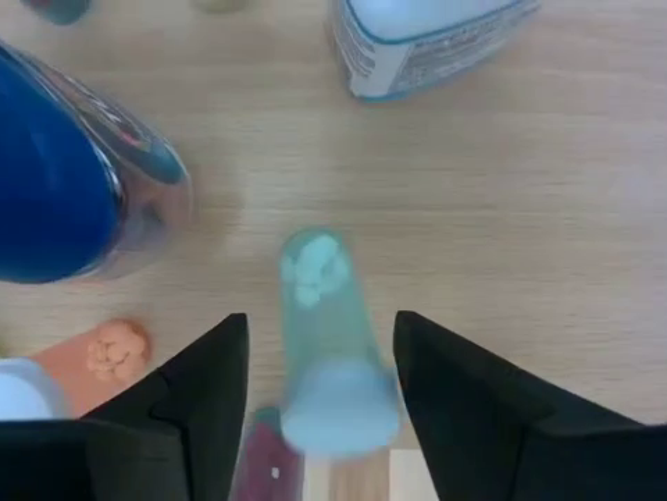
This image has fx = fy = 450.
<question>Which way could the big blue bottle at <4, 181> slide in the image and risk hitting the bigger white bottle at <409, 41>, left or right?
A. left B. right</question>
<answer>B</answer>
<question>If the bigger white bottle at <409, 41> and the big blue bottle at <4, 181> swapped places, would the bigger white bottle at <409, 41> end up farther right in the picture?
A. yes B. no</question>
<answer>B</answer>
